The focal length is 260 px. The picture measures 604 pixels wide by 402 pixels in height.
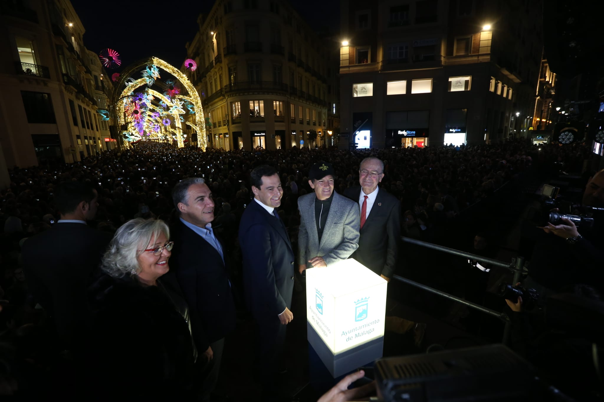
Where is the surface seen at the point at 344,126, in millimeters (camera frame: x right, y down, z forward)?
(5432, -9540, 33750)

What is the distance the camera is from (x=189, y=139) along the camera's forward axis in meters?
77.2

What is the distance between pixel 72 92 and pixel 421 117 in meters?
39.4

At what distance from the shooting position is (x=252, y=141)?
1448 inches

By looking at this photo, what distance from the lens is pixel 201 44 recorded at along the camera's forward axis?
48.1 meters

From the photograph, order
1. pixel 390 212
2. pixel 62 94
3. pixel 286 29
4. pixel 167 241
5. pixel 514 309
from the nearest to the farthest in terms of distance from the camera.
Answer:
pixel 167 241 → pixel 514 309 → pixel 390 212 → pixel 62 94 → pixel 286 29

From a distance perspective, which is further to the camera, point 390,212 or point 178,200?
point 390,212

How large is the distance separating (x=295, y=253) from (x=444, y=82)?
107ft

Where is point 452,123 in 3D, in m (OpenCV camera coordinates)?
(17.80, -9.13, 31.08)

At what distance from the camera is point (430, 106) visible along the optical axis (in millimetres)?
30797

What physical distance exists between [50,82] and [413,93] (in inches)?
1423

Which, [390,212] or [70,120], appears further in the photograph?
[70,120]

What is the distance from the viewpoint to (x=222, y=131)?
4059 cm

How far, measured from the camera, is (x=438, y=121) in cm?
3097

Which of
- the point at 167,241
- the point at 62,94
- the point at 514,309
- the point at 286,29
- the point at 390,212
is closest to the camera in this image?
the point at 167,241

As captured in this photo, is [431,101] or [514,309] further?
[431,101]

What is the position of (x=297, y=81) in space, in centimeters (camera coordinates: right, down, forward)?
(-71, -1856, 4075)

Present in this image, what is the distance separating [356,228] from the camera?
10.5ft

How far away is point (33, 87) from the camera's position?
21.9 m

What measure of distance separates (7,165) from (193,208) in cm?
2783

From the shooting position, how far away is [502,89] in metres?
36.0

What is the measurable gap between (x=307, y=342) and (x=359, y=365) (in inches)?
67.0

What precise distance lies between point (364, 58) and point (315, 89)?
1802 cm
